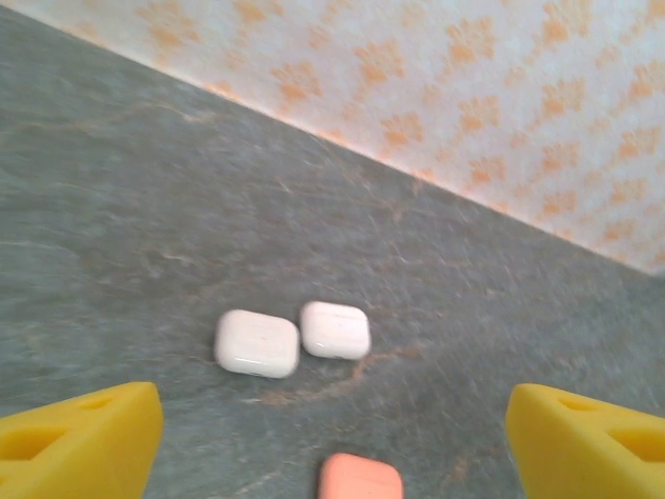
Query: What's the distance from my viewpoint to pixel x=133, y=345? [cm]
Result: 26.9
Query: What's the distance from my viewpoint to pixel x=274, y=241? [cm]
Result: 37.2
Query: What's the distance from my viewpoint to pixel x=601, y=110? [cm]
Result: 49.8
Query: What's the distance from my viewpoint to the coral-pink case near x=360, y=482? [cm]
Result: 26.8
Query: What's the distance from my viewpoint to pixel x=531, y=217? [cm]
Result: 64.4
